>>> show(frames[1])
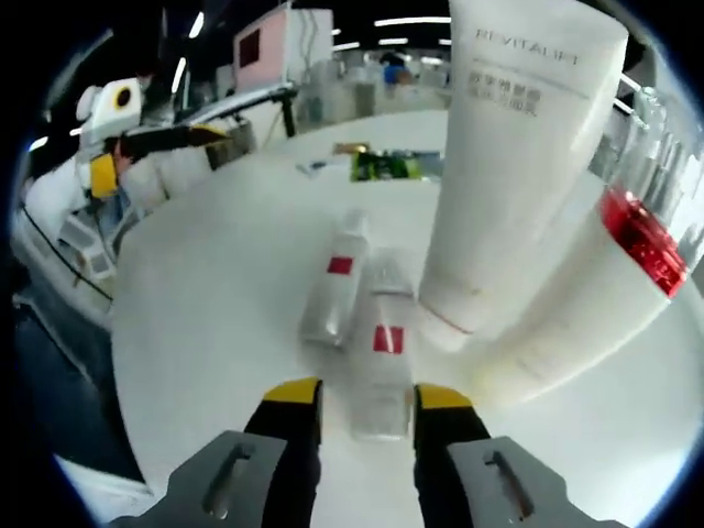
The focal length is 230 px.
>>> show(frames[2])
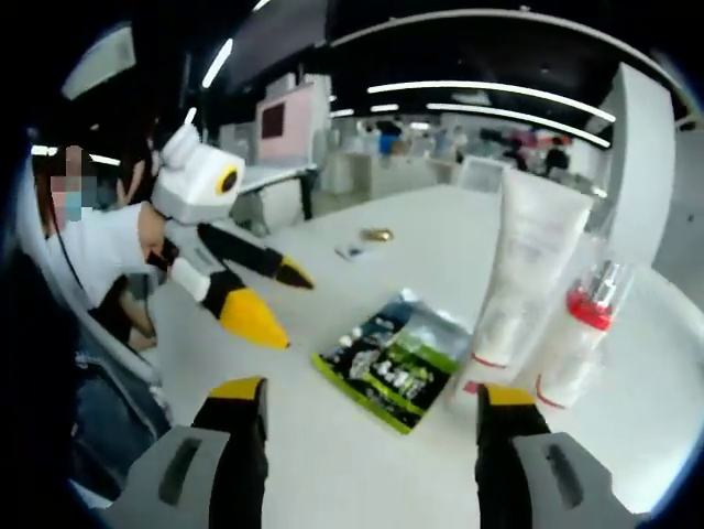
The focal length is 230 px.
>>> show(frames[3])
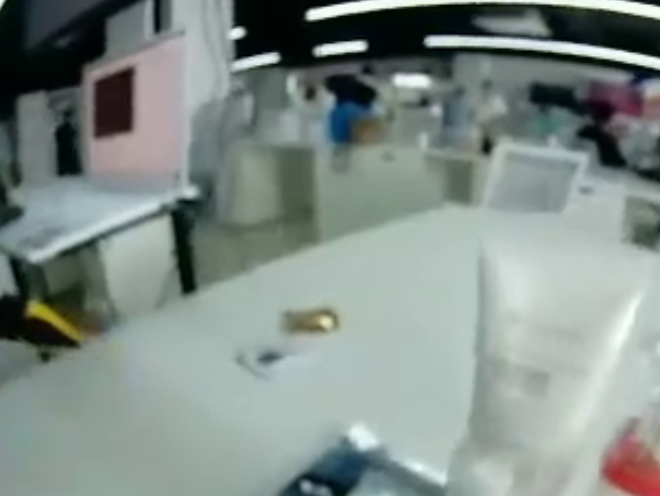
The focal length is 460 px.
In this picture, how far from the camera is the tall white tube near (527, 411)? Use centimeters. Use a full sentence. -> The camera sees the tall white tube near (527, 411) at a depth of 15.3 centimetres.
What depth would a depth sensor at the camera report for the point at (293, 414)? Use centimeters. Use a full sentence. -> Looking through the camera, the point at (293, 414) is about 35.7 centimetres away.
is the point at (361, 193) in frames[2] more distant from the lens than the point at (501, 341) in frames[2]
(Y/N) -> Y
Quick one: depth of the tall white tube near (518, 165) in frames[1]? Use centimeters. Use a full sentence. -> The camera depth at the tall white tube near (518, 165) in frames[1] is 5.2 centimetres.
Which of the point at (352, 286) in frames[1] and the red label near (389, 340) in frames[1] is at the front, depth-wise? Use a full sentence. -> Depth-wise, of the point at (352, 286) in frames[1] and the red label near (389, 340) in frames[1], the nearer is the red label near (389, 340) in frames[1].
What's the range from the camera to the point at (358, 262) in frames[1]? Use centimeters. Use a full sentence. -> Looking through the camera, the point at (358, 262) in frames[1] is about 15.3 centimetres away.
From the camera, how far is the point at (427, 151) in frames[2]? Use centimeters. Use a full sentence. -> The point at (427, 151) in frames[2] appears at a camera distance of 264.1 centimetres.
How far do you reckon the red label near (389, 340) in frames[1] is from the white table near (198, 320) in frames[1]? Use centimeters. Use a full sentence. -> In the real scene, the red label near (389, 340) in frames[1] and the white table near (198, 320) in frames[1] are separated by 15.1 centimetres, point to point.
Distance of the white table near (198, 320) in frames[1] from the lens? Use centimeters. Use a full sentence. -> The distance from the camera to the white table near (198, 320) in frames[1] comes out to 15.1 centimetres.
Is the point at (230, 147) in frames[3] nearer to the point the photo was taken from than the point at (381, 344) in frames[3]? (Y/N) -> N
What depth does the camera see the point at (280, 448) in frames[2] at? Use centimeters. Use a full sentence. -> The point at (280, 448) in frames[2] is at a depth of 14.3 centimetres.
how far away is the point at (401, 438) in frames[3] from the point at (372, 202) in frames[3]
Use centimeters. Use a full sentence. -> The point at (401, 438) in frames[3] lies at a distance from the point at (372, 202) in frames[3] of about 260.7 centimetres.
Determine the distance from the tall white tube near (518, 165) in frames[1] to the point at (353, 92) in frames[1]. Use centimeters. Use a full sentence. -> The direct distance between the tall white tube near (518, 165) in frames[1] and the point at (353, 92) in frames[1] works out to 364.6 centimetres.
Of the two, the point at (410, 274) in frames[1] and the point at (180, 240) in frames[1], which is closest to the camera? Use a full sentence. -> Of the point at (410, 274) in frames[1] and the point at (180, 240) in frames[1], the one in front from the camera's view is the point at (410, 274) in frames[1].
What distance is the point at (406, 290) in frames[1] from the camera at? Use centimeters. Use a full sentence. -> The point at (406, 290) in frames[1] lies at roughly 13.7 centimetres from the camera.
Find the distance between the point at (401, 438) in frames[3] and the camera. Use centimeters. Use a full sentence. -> Measured from the camera, the point at (401, 438) in frames[3] is 32.3 centimetres away.
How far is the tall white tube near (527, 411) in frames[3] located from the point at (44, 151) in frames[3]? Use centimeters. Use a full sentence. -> Measured in 3D, the distance from the tall white tube near (527, 411) in frames[3] to the point at (44, 151) in frames[3] is 436.6 centimetres.
